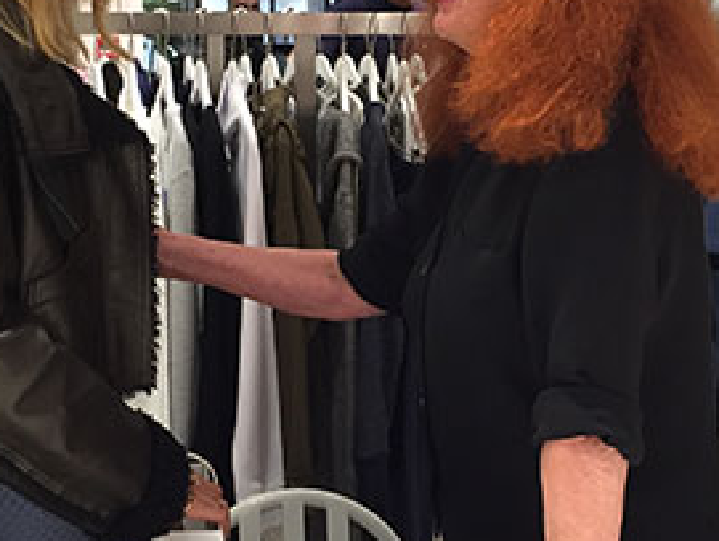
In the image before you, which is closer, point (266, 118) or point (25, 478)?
point (25, 478)

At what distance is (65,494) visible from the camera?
126 centimetres

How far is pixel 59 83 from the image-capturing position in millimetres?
1312

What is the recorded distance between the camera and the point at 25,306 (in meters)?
1.27

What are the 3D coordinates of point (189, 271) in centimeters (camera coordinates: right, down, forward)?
(-24, 0, 180)

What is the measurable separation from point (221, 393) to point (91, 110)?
1.35 metres

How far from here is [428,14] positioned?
5.16 feet

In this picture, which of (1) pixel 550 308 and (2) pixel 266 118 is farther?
(2) pixel 266 118

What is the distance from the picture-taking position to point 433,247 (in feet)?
5.02

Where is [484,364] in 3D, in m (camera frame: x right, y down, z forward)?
(0.13, 0.10, 1.38)

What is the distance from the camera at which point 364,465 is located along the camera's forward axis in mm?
2715

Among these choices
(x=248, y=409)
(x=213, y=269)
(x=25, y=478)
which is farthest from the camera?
(x=248, y=409)

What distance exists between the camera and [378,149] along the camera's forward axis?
2645 mm

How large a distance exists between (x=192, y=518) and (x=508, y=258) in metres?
0.46

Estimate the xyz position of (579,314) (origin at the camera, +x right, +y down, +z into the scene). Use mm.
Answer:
(209, 41, 1212)

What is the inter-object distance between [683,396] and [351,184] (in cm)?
131

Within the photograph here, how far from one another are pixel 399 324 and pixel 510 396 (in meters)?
1.32

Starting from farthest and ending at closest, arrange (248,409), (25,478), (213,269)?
(248,409)
(213,269)
(25,478)

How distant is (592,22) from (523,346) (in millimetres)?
345

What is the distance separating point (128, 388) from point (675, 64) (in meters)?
0.68

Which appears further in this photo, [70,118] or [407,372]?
[407,372]

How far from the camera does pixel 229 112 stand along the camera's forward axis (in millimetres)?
2603

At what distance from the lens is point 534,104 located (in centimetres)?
126
